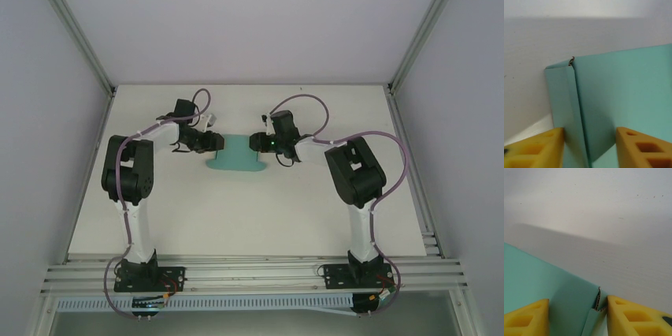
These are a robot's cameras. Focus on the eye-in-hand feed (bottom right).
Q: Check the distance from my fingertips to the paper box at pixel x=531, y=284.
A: 0.040 m
